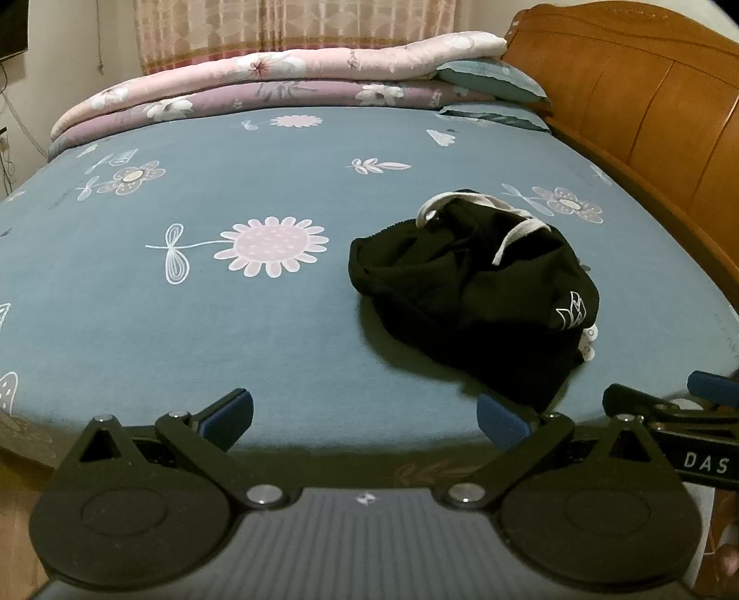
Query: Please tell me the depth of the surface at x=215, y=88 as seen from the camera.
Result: ~97.7 cm.
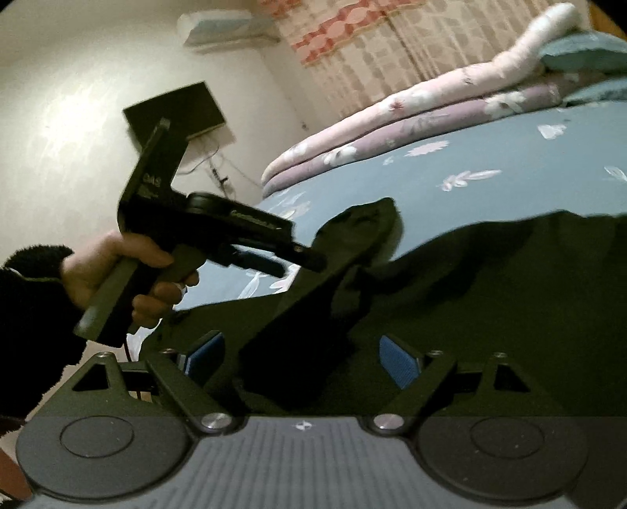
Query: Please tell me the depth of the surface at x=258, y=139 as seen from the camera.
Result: ~237.2 cm.
